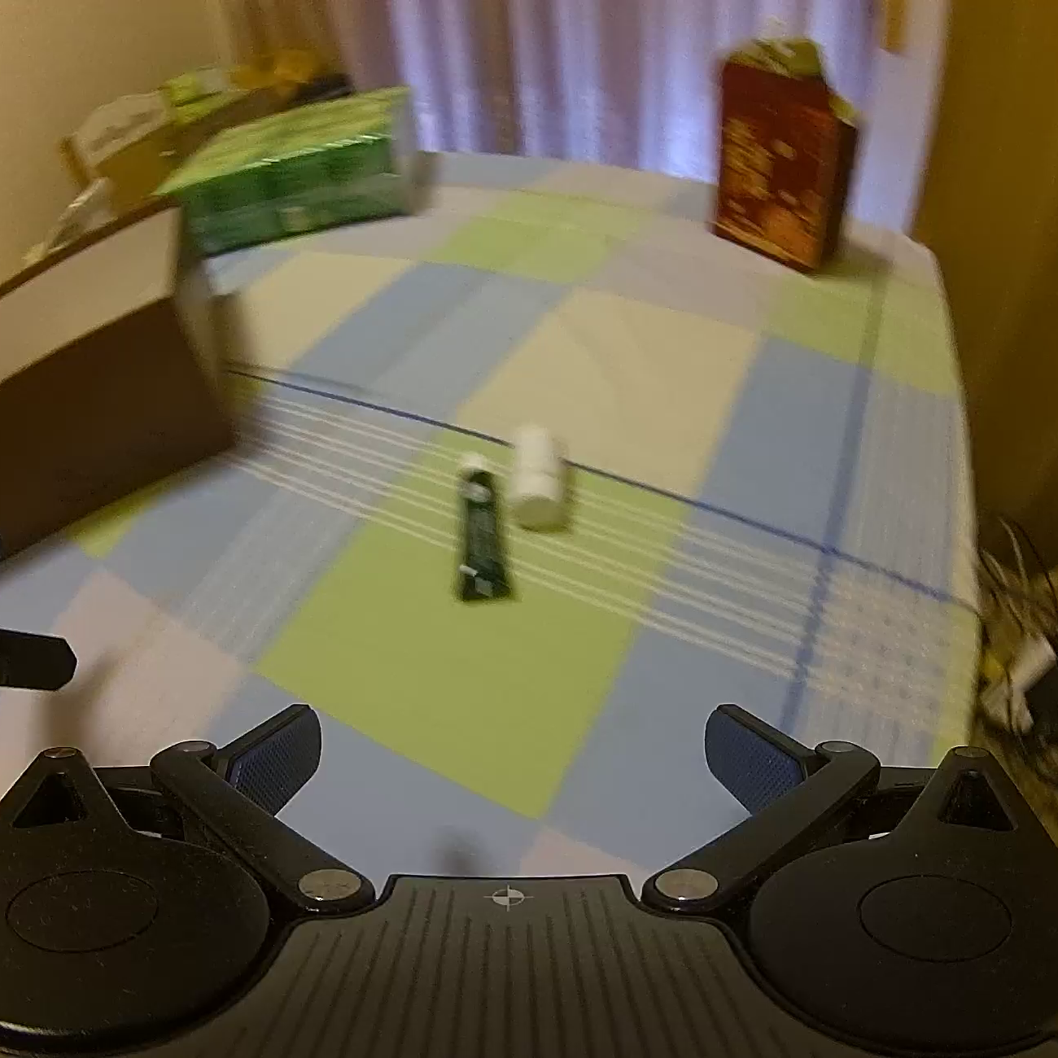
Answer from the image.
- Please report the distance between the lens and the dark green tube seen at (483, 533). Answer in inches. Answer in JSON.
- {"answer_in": 11.4}
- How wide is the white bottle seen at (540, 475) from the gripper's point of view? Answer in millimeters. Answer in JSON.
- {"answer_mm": 31}
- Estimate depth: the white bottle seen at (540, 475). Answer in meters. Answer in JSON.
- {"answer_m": 0.291}
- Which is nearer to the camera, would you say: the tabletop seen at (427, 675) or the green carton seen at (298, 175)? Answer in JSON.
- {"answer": "tabletop"}
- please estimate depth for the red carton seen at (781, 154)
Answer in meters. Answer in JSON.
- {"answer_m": 0.354}
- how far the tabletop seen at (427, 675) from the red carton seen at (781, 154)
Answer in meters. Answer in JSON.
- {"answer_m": 0.447}
